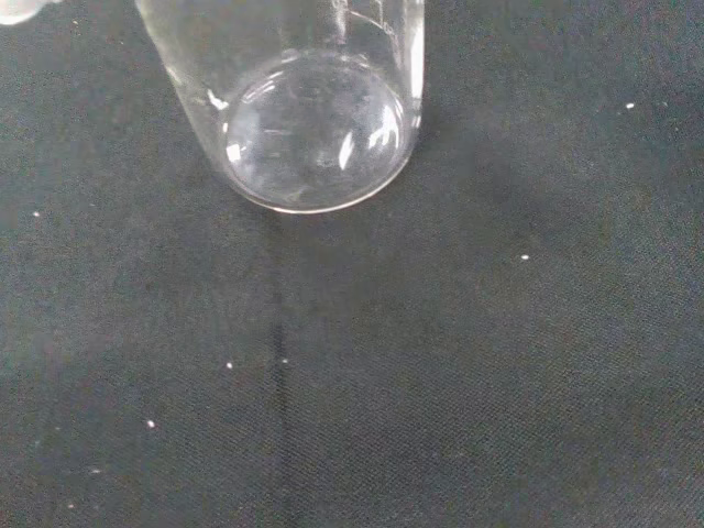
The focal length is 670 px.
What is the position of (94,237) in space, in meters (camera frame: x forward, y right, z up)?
(0.190, -0.073, 0.008)

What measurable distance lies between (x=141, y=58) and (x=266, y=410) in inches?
5.05

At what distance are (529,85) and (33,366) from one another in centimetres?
16.0

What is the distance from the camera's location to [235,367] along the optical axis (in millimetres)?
168

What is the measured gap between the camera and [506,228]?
0.182m

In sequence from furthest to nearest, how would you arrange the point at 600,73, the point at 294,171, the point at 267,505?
the point at 600,73, the point at 294,171, the point at 267,505

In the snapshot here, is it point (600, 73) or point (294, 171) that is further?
point (600, 73)

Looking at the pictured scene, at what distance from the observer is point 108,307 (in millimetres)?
179

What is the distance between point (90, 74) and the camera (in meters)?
0.220

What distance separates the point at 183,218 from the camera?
0.191m

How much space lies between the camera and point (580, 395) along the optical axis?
6.26 inches

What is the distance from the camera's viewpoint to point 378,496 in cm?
15.2

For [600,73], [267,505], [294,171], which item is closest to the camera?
[267,505]

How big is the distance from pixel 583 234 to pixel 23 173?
0.162m

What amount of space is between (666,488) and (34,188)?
0.184 meters

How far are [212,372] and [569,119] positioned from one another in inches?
4.87

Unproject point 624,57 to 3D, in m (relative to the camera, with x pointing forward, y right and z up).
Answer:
(0.207, 0.082, 0.063)

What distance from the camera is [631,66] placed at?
0.205 meters

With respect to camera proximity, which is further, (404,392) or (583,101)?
(583,101)

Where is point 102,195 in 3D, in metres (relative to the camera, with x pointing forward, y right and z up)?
(0.197, -0.073, 0.020)

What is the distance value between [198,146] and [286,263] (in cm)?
5.0

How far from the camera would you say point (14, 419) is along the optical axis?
0.166m

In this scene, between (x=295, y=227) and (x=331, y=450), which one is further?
(x=295, y=227)
